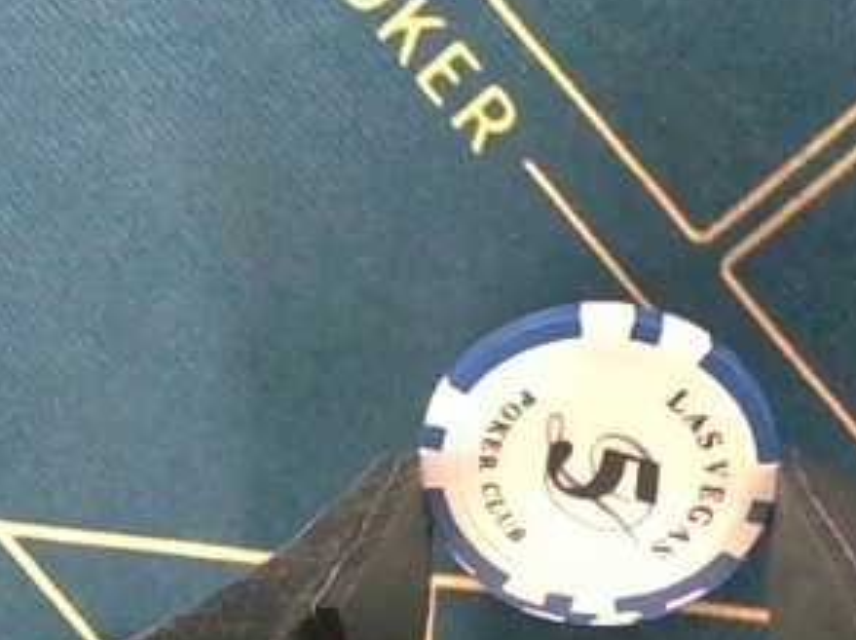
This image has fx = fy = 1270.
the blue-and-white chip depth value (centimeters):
13.8
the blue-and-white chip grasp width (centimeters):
3.9
